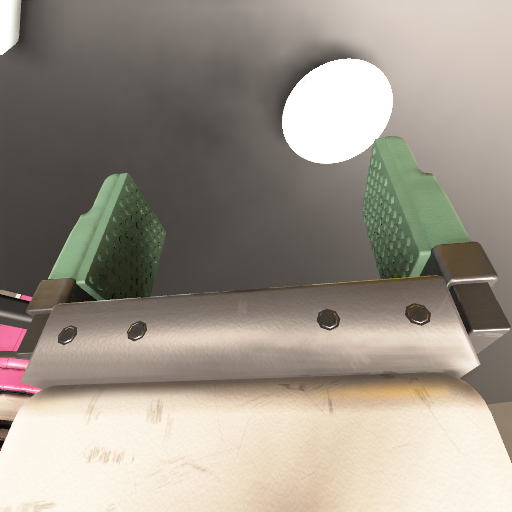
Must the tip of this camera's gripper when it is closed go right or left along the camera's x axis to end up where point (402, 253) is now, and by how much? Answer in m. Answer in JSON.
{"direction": "right", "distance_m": 0.044}

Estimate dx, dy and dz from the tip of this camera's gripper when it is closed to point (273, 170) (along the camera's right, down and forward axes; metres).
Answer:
(0.014, -0.035, 0.088)

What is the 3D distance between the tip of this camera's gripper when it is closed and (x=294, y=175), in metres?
0.101

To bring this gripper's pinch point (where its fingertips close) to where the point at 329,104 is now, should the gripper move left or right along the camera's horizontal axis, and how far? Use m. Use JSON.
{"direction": "right", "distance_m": 0.041}

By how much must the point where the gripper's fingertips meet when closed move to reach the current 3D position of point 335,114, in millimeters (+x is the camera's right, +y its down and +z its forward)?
(45, -51, 36)

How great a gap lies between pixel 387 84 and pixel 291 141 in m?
0.056

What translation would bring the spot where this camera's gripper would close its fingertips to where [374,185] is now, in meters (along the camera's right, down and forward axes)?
(0.045, 0.001, -0.019)

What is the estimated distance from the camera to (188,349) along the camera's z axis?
64 millimetres

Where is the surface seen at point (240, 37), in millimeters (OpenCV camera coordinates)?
(-8, -110, 150)

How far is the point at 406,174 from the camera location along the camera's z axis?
0.093m

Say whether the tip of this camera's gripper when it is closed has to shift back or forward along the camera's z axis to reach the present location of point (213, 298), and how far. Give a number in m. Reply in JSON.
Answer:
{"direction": "back", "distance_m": 0.058}

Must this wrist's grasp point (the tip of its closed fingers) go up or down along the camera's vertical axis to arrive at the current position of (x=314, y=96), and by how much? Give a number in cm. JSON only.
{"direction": "up", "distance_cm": 5.7}

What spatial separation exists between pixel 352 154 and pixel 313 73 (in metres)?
0.056

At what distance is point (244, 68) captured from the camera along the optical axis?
16.2cm

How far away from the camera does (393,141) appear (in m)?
0.103

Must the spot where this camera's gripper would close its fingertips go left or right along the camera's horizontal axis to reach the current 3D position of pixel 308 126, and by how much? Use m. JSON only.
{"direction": "right", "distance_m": 0.031}

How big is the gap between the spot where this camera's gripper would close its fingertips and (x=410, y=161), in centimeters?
6.1

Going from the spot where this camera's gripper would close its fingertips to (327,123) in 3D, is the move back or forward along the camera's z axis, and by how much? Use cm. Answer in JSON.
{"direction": "forward", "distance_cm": 4.0}

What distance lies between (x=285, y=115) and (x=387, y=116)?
0.057 metres

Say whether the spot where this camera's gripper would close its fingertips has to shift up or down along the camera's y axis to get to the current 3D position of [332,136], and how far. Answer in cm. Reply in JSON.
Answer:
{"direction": "up", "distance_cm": 4.3}
